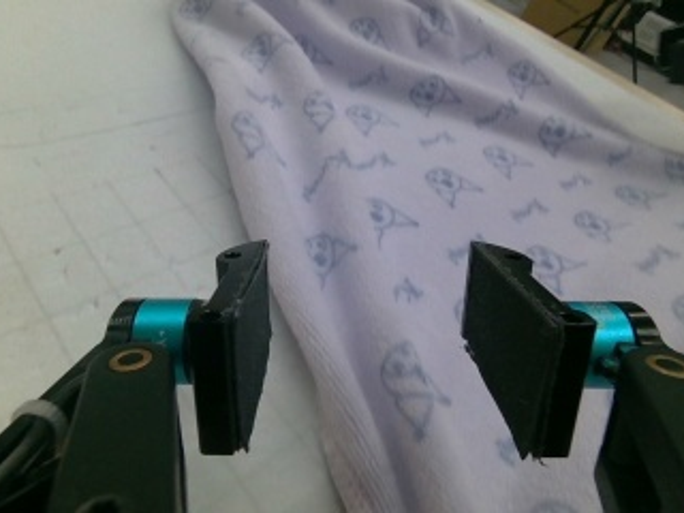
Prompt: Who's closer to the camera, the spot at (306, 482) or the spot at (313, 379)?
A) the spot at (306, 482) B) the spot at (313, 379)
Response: A)

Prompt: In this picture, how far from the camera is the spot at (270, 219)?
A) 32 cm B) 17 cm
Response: B)

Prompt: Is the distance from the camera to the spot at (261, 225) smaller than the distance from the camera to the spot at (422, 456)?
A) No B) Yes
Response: A)

